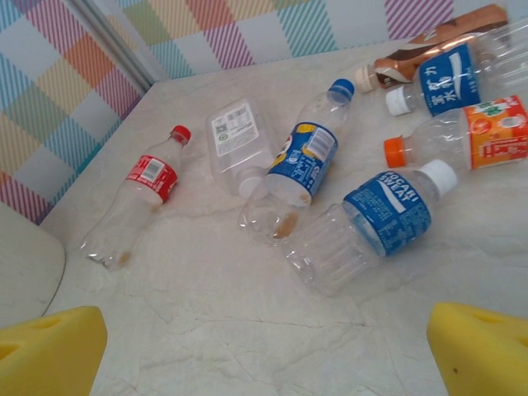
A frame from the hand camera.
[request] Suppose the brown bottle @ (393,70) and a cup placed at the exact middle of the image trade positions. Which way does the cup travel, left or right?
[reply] Right
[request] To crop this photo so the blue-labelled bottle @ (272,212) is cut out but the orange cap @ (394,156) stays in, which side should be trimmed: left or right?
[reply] Left
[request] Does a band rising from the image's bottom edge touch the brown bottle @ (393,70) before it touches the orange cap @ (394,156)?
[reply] No
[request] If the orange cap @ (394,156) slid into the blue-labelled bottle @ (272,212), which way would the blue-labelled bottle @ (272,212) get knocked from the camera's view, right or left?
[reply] Left
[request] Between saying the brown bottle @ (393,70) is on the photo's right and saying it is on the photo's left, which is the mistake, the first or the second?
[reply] The second
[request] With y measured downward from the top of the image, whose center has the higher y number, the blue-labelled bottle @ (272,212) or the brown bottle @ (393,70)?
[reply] The blue-labelled bottle
